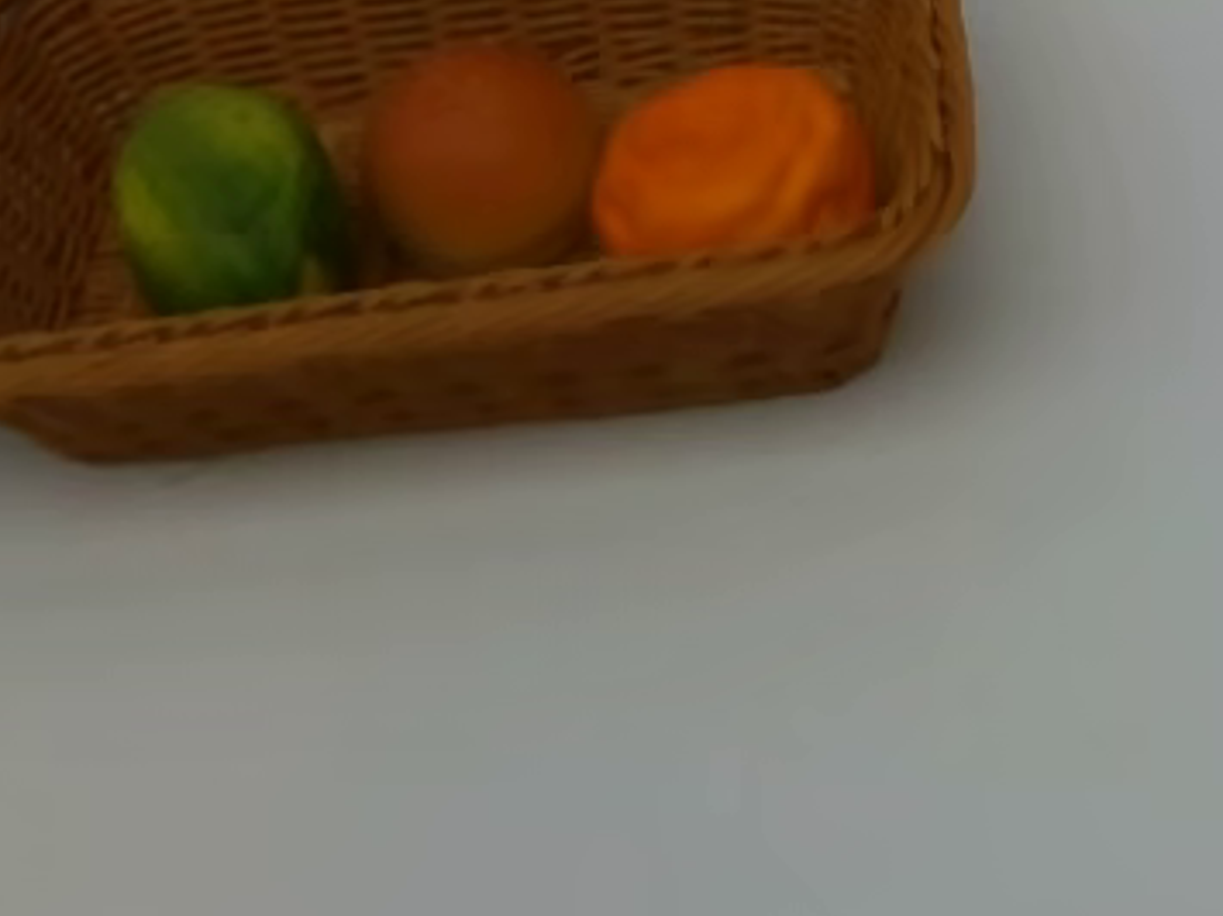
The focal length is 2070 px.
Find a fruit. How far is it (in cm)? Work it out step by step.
Pixel: (745, 156)
Edges: (599, 171), (866, 144)
Apparent size = sqrt((866 - 599)^2 + (171 - 144)^2) = 268 px
True size: about 6.9 cm
Depth = focal length * true size / apparent size = 2070 * 6.9 / 268 = 53.3 cm
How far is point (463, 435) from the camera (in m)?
0.56
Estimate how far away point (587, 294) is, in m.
0.49
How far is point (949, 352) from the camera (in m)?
0.55
